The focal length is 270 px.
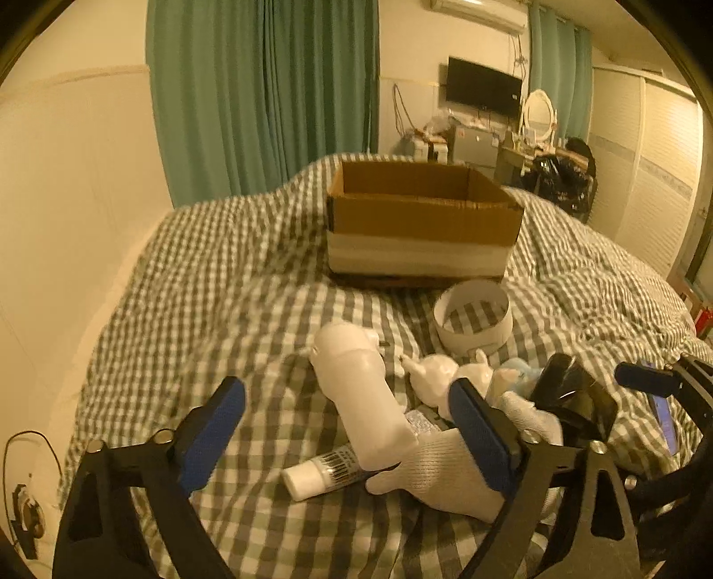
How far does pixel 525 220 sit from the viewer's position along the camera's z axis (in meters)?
0.505

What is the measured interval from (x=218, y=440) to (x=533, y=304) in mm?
292

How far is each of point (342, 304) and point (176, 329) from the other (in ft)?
0.847

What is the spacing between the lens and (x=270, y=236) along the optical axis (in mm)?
382

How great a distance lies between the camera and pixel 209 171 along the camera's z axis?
1081 millimetres

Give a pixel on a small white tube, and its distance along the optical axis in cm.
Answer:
(321, 474), 11.9 cm

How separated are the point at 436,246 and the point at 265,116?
2234 millimetres

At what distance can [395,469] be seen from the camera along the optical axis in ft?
0.380

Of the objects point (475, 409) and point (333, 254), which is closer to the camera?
point (475, 409)

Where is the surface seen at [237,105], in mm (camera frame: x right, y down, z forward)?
(-656, -1202, 1232)

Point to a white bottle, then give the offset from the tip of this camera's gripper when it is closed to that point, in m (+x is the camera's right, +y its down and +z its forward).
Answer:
[356, 392], offset (0.006, 0.013, 0.015)

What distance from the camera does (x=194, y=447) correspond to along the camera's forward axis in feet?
0.205

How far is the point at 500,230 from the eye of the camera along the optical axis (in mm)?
260

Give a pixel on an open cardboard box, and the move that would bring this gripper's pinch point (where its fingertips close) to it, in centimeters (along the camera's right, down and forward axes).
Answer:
(419, 222), offset (7.4, -11.9, 13.4)

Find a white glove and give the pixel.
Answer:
(445, 477)

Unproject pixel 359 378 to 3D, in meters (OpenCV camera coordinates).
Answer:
(0.007, 0.041, 0.150)

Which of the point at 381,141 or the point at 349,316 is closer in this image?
the point at 349,316

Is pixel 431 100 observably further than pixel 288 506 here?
Yes

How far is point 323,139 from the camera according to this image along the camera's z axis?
6.741 ft

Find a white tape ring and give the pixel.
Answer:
(472,319)

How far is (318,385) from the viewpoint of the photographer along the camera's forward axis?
0.563ft

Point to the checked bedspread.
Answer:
(250, 276)

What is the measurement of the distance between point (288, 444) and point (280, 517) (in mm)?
46
